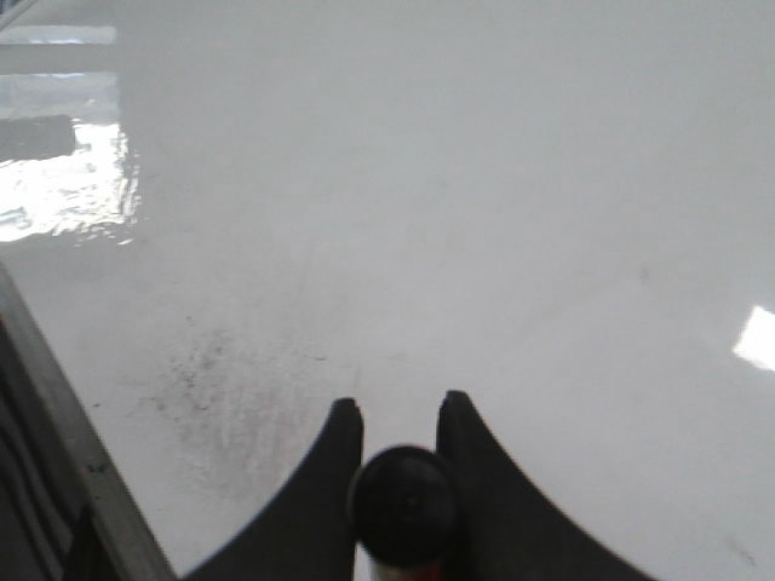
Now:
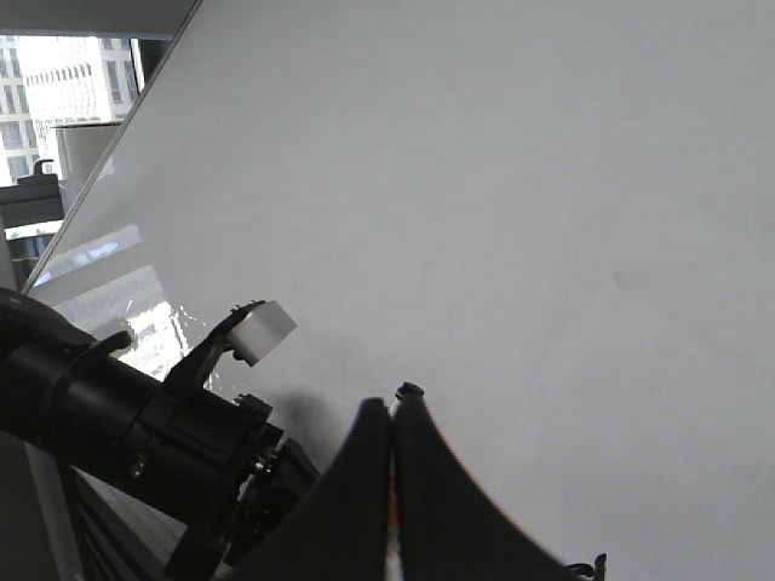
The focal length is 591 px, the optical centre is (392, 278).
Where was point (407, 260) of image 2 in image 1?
[416, 178]
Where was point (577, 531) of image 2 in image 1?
hidden
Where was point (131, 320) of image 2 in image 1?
[77, 126]
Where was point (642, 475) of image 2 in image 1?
[600, 484]
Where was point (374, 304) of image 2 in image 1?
[364, 211]
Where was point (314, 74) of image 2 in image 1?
out of view
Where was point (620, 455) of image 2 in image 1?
[583, 457]
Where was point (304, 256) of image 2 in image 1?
[300, 130]
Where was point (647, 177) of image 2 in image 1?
[712, 184]
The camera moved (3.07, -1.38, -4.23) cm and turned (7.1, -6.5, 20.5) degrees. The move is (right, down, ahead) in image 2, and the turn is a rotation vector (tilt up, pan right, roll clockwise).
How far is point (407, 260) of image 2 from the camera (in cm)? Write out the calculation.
Match in image 1: (416, 178)
Lens distortion: small
With the camera's turn undone = (416, 178) rotated by (-7.1, 6.5, -20.5) degrees = (458, 236)
Disparity in x = 458 - 407 = 51 px
Pixels from centre = 458 - 392 = 66 px
Depth = (focal length * move right - pixels from centre * move ahead) / disparity = (591 * 3.07 - 66 * (-4.23)) / 51 = (1814.37 - (-279.18)) / 51 = 2093.55 / 51 = 41.1 cm
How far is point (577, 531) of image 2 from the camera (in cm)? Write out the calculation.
Match in image 1: hidden, so can't triangulate
Depth ~ 27.4 cm
